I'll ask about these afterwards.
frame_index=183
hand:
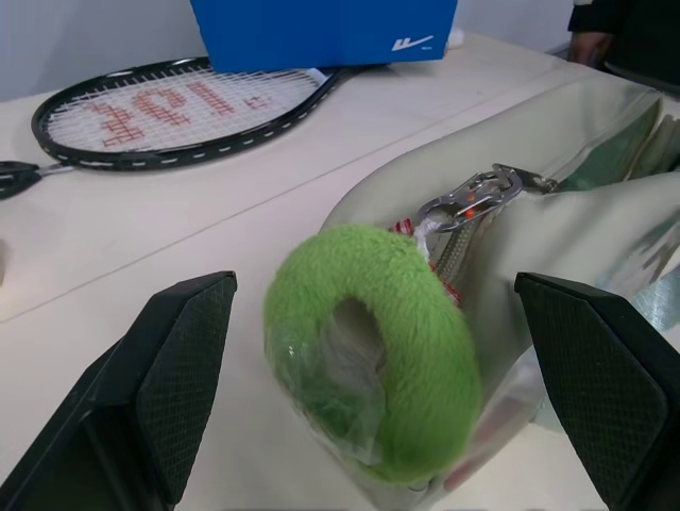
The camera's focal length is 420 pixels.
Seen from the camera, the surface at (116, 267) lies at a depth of 320 millimeters.
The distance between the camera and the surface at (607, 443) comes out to 69 millimeters.
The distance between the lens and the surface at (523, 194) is 122 millimeters.
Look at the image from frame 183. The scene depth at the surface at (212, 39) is 522 millimeters.
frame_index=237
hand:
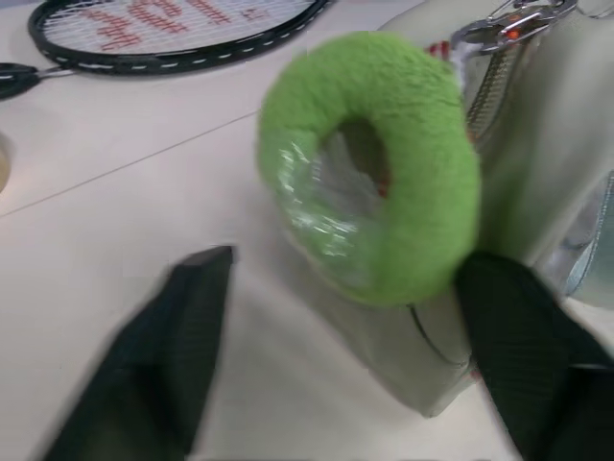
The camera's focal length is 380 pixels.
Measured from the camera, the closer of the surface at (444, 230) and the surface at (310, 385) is the surface at (444, 230).
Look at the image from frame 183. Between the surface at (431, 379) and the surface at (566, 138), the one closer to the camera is the surface at (431, 379).
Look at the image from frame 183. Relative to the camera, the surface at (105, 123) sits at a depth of 471 millimeters.
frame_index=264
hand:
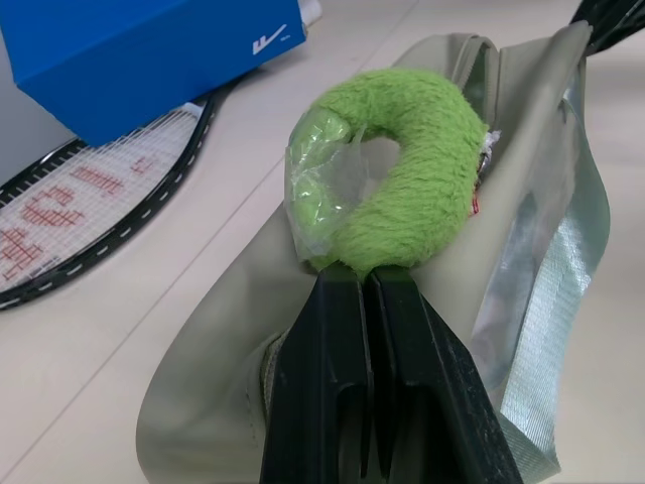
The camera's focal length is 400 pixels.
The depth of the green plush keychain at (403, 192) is 95 millimeters.
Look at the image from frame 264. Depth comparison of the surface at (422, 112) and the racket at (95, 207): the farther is the racket at (95, 207).
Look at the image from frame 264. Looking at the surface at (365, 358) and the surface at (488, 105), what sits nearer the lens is the surface at (365, 358).
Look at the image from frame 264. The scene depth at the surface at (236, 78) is 530 millimeters.
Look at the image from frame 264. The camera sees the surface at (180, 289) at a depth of 331 millimeters.
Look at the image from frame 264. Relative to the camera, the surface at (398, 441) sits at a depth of 65 millimeters.
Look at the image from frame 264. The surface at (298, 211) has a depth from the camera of 104 millimeters.
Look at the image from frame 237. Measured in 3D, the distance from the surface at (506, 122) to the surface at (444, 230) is 35 millimeters.
